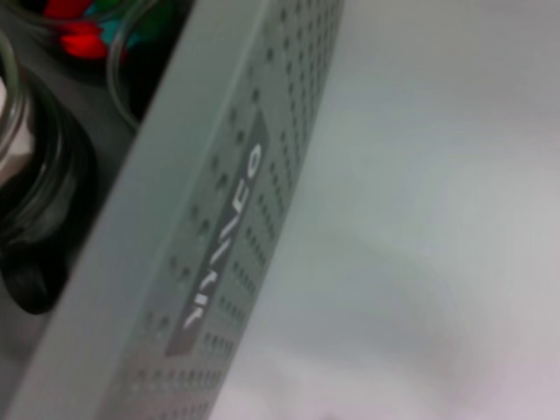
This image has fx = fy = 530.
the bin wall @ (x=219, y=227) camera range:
11.7 cm
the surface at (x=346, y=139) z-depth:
23.6 cm
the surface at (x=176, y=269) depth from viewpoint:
9.7 cm
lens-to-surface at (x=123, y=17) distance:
21.5 cm
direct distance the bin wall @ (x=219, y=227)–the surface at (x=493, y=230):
14.6 cm
